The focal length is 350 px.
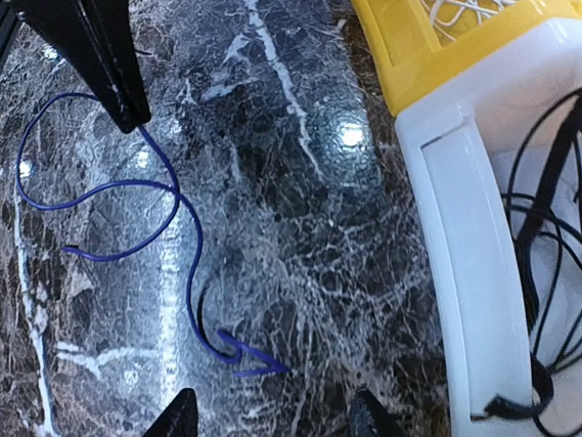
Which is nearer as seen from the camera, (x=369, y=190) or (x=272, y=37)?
(x=369, y=190)

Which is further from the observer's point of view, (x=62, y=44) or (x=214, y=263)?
(x=214, y=263)

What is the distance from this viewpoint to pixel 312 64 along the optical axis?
0.522 feet

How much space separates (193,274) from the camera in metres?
0.142

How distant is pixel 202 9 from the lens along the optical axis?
177mm

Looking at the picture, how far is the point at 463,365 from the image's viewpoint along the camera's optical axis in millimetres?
92

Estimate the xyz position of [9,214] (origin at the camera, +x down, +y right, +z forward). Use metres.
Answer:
(-0.004, -0.168, 0.163)

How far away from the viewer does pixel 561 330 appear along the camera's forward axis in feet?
0.385

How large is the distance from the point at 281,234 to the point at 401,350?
0.067 m

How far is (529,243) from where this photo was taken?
0.102m

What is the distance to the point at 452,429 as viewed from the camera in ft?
0.307

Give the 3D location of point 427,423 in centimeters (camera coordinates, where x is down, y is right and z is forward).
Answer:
(8.2, 5.6, 11.8)

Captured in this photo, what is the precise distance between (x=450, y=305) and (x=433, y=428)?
6.2 cm

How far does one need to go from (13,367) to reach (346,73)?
0.238m

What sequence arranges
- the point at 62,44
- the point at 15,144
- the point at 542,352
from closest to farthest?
1. the point at 62,44
2. the point at 542,352
3. the point at 15,144

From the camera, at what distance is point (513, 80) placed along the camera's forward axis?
0.267 ft

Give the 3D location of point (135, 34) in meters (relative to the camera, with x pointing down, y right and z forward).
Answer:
(-0.113, -0.093, 0.180)

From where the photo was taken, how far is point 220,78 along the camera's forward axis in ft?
0.535

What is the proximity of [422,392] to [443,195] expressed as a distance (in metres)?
0.079

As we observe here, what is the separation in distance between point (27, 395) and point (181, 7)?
24.4 cm

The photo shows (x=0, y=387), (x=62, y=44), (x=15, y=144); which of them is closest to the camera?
(x=62, y=44)

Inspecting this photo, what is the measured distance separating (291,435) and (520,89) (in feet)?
0.485
